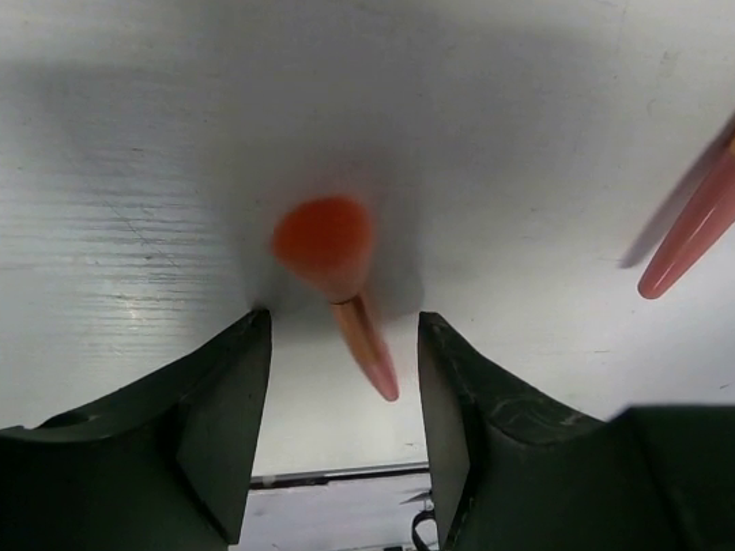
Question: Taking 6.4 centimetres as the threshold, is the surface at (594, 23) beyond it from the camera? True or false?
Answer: true

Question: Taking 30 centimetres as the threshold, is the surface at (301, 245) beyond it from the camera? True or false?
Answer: false

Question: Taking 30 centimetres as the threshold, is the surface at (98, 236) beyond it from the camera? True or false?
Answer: false

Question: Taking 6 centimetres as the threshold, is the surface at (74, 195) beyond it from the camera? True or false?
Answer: true

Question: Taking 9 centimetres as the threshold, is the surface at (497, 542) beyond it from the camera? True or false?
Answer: false

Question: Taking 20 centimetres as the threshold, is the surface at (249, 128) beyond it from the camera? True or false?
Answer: false

